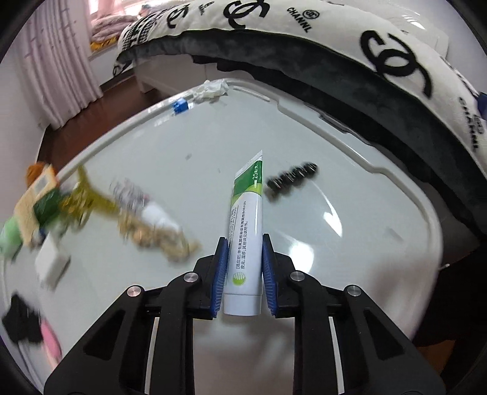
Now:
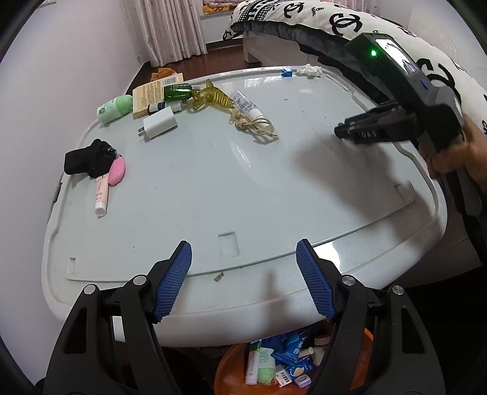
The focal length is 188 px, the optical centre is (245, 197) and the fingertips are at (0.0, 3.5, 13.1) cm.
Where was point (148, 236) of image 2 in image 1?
out of view
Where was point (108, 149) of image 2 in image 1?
[27, 313]
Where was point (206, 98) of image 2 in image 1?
[84, 202]
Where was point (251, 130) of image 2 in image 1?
[157, 244]
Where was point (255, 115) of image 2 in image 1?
[152, 218]
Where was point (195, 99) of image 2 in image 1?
[72, 208]
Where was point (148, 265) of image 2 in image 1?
out of view
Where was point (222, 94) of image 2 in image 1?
[97, 192]
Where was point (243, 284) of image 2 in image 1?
out of view
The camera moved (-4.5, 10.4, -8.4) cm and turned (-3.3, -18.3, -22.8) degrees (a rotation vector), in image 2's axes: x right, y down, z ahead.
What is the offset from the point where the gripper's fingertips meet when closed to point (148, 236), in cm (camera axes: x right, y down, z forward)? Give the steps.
In image 1: out of view, so can't triangulate
Depth by eye: about 18.0 cm
Right of the camera: about -10.5 cm
Down from the camera: about 4.2 cm
From the fingertips = (right, down, depth) - fingertips = (-10.5, 4.2, 18.0) - (0.0, 3.5, 13.1) = (-10.5, 0.7, 4.9) cm
Between the fingers? no
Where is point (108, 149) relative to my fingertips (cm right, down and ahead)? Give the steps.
In image 1: (27, 313)
Lens distortion: too large to triangulate
Depth by eye: about 23.6 cm
Right of the camera: about -22.0 cm
Down from the camera: about -7.8 cm
From the fingertips = (right, down, depth) - fingertips = (-22.0, -7.8, 23.6) - (0.0, 3.5, 13.1) = (-22.0, -11.3, 10.5) cm
Between the fingers? no
